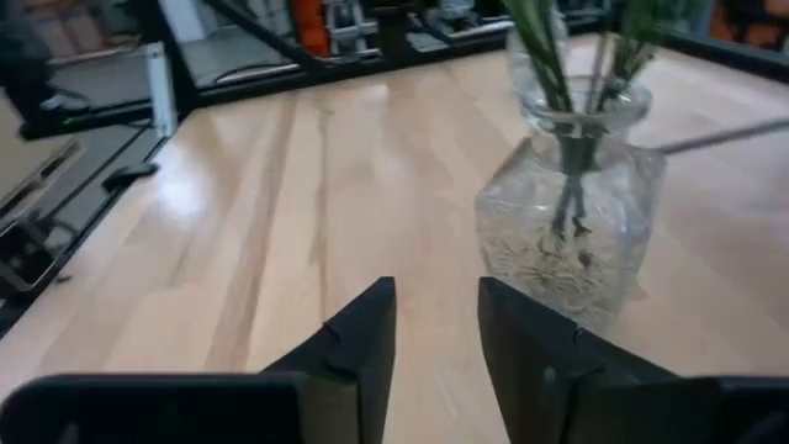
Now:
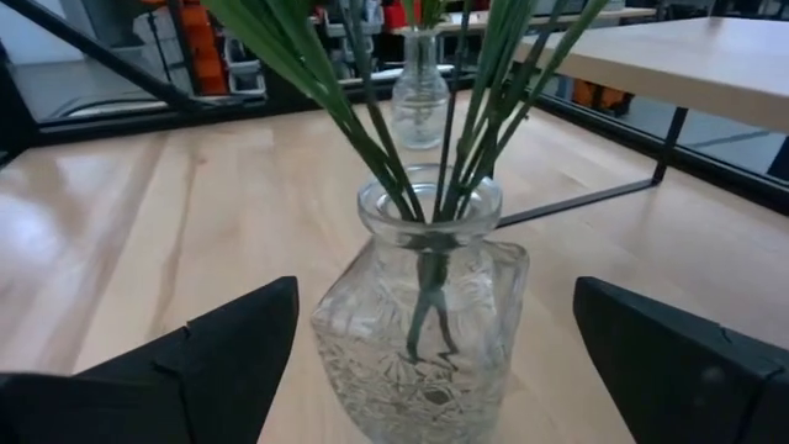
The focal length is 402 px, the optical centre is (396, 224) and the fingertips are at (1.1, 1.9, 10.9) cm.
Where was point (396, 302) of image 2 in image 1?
[548, 184]
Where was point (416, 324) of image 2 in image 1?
[565, 202]
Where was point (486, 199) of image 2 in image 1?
[633, 97]
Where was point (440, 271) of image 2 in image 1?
[588, 158]
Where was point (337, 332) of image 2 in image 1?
[496, 210]
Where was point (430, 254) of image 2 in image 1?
[582, 140]
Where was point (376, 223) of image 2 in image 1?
[535, 116]
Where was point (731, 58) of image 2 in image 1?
out of view
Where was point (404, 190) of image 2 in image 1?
[558, 95]
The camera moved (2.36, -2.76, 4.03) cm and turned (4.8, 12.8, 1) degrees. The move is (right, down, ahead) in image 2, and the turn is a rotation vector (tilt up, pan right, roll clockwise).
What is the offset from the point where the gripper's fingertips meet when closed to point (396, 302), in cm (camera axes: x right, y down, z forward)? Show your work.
Same point in image 1: (548, 184)
Lens distortion: small
Without the rotation = (548, 184) rotated by (-4.8, -12.8, -1) degrees = (451, 217)
Shift in y = 217 - 302 = -85 px
Pixels from centre = 217 - 224 = -7 px
Depth = (focal length · move down - pixels from centre · move ahead) / shift = (402 · (-2.76) - (-7) · 4.03) / (-85) = (-1109.52 - (-28.21)) / (-85) = -1081.31 / (-85) = 12.7 cm
Right of the camera = (x - centre x) · depth / focal length = (396 - 396) · 12.7 / 402 = 0.0 cm
Down from the camera = (y - centre y) · depth / focal length = (302 - 224) · 12.7 / 402 = 2.5 cm
From the fingertips = (right, down, depth) - fingertips = (0.0, 2.5, 12.7) - (1.1, 1.9, 10.9) = (-1.1, 0.6, 1.8) cm
Would the fingertips close on that exact spot? maybe
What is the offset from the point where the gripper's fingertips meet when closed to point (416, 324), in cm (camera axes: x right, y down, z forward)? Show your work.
Same point in image 1: (565, 202)
Lens distortion: small
Without the rotation = (565, 202) rotated by (-4.8, -12.8, -1) degrees = (467, 234)
Shift in y = 234 - 324 = -90 px
Pixels from centre = 234 - 224 = 10 px
Depth = (focal length · move down - pixels from centre · move ahead) / shift = (402 · (-2.76) - 10 · 4.03) / (-90) = (-1109.52 - 40.3) / (-90) = -1149.82 / (-90) = 12.8 cm
Right of the camera = (x - centre x) · depth / focal length = (416 - 396) · 12.8 / 402 = 0.6 cm
Down from the camera = (y - centre y) · depth / focal length = (324 - 224) · 12.8 / 402 = 3.2 cm
From the fingertips = (right, down, depth) - fingertips = (0.6, 3.2, 12.8) - (1.1, 1.9, 10.9) = (-0.5, 1.3, 1.9) cm
Would the fingertips close on that exact spot? no
